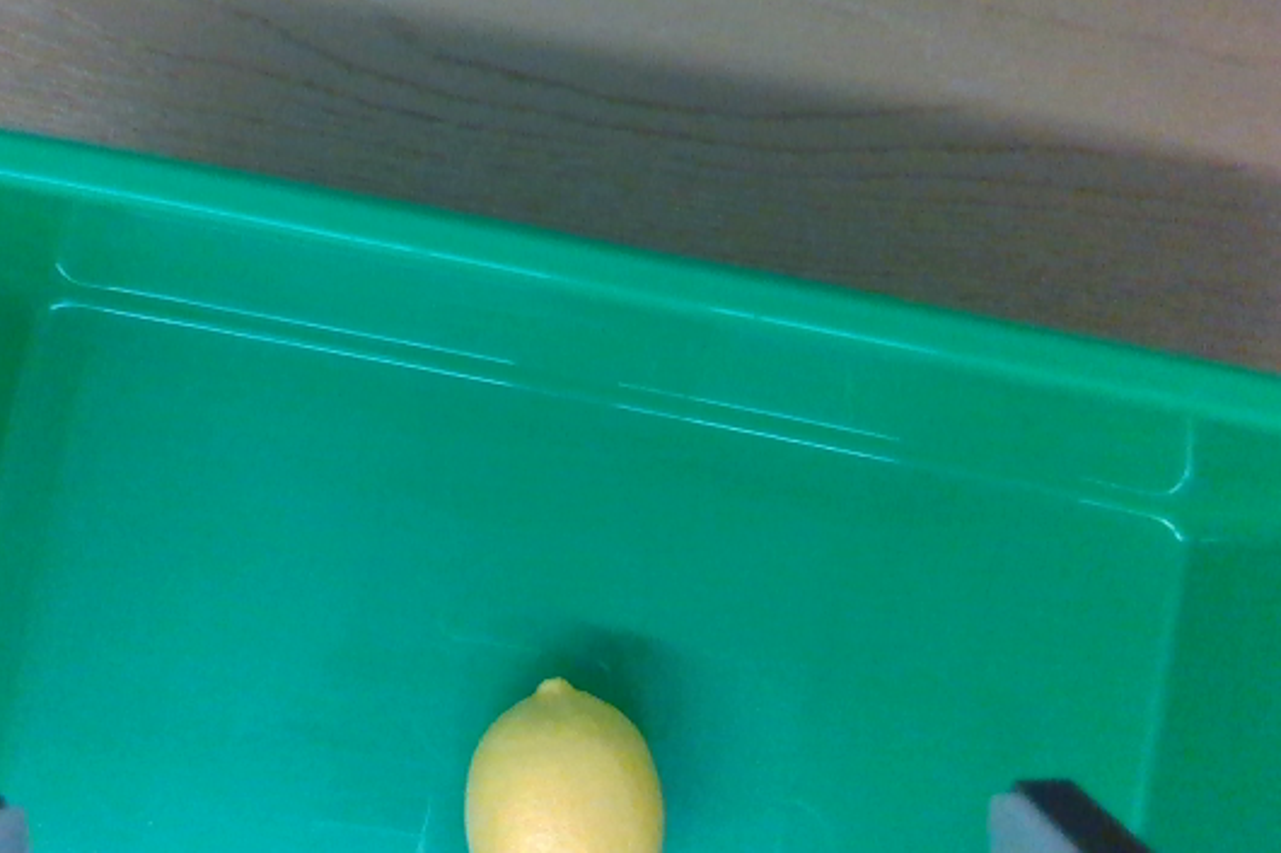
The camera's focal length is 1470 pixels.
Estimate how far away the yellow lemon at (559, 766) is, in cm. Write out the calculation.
True size ≈ 4.9 cm
Edges: (470, 766), (653, 766)
Size in pixels = 653 - 470 = 183 px
Depth = focal length * true size / size in pixels = 1470 * 4.9 / 183 = 39.4 cm
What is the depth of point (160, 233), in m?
0.342
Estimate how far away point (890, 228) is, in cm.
44.4
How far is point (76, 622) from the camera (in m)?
0.435
